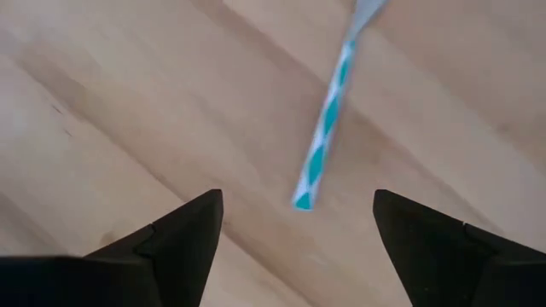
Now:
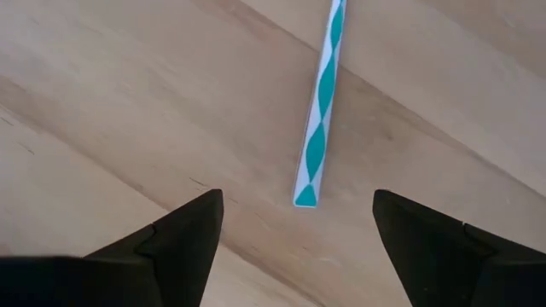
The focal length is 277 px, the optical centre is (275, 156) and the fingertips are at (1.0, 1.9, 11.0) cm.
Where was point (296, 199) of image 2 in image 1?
[295, 202]
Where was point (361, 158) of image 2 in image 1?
[350, 174]
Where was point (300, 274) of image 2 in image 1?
[293, 270]
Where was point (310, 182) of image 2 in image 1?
[309, 189]
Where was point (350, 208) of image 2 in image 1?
[338, 213]
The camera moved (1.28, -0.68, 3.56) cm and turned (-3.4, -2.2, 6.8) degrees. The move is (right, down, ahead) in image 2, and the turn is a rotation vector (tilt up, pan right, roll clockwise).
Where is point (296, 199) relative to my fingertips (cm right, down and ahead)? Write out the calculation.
Match in image 1: (295, 202)
Lens distortion: small
Corrected for the turn = (295, 202) rotated by (3.4, 2.2, -6.8) degrees = (310, 182)
Parallax in y = 182 - 199 = -17 px
Pixels from centre = 182 - 156 = 26 px
Depth = (focal length × move down - pixels from centre × move ahead) / parallax = (277 × (-0.68) - 26 × 3.56) / (-17) = (-188.36 - 92.56) / (-17) = -280.92 / (-17) = 16.5 cm
Right of the camera = (x - centre x) × depth / focal length = (296 - 275) × 16.5 / 277 = 1.3 cm
Down from the camera = (y - centre y) × depth / focal length = (199 - 156) × 16.5 / 277 = 2.6 cm
Offset = (right, down, depth) - fingertips = (1.3, 2.6, 16.5) - (1.0, 1.9, 11.0) = (0.3, 0.7, 5.5) cm
Between the fingers? no
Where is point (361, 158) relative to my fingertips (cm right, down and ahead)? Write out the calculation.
Match in image 1: (350, 174)
Lens distortion: small
Corrected for the turn = (350, 174) rotated by (3.4, 2.2, -6.8) degrees = (362, 148)
Parallax in y = 148 - 158 = -10 px
Pixels from centre = 148 - 156 = -8 px
Depth = (focal length × move down - pixels from centre × move ahead) / parallax = (277 × (-0.68) - (-8) × 3.56) / (-10) = (-188.36 - (-28.48)) / (-10) = -159.88 / (-10) = 16.0 cm
Right of the camera = (x - centre x) × depth / focal length = (361 - 275) × 16.0 / 277 = 5.0 cm
Down from the camera = (y - centre y) × depth / focal length = (158 - 156) × 16.0 / 277 = 0.1 cm
Offset = (right, down, depth) - fingertips = (5.0, 0.1, 16.0) - (1.0, 1.9, 11.0) = (4.0, -1.8, 5.0) cm
Between the fingers? no
